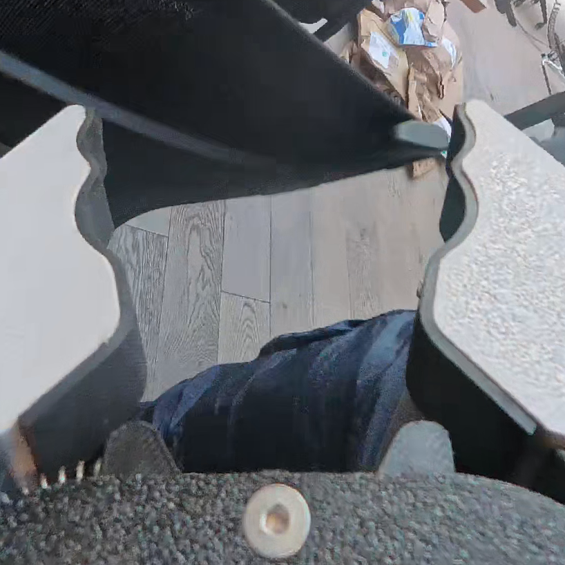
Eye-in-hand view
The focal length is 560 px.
From where the picture was taken, the spot at pixel column 336, row 429 is about four hundred fifty millimetres away.
Of the pair the spot at pixel column 278, row 164 and the spot at pixel column 508, row 27, the one farther out is the spot at pixel column 508, row 27.
The camera is separated from the spot at pixel column 99, row 201 by one hundred millimetres.
